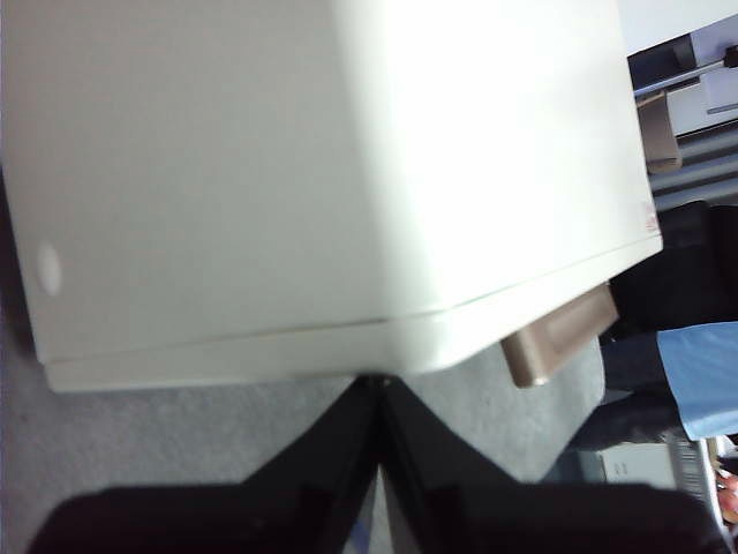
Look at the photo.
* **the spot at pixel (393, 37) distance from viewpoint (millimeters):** 108
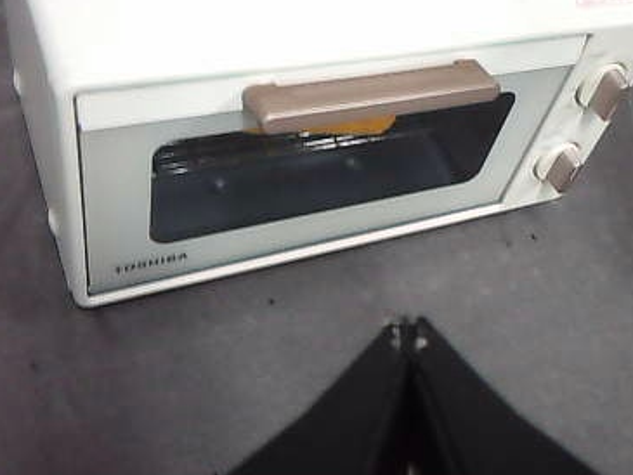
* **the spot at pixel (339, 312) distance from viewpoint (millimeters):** 537
